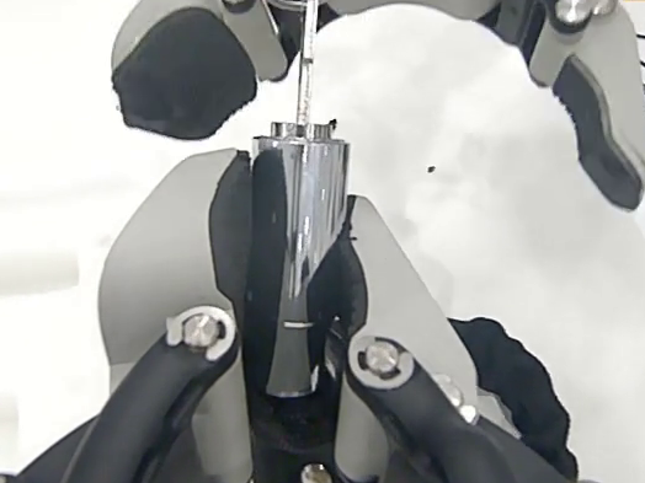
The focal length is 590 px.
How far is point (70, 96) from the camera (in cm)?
39.7
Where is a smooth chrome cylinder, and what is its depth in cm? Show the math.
Position in the image: (297, 165)
Opposite edges: (298, 396), (300, 124)
Span in pixels = √((300 − 298)² + (396 − 124)²) = 272 px
True span ≈ 5.1 cm
Distance from the camera = focal length × true span / span in pixels = 590 × 5.1 / 272 = 11.1 cm
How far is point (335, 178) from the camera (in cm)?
10.8
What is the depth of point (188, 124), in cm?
19.1
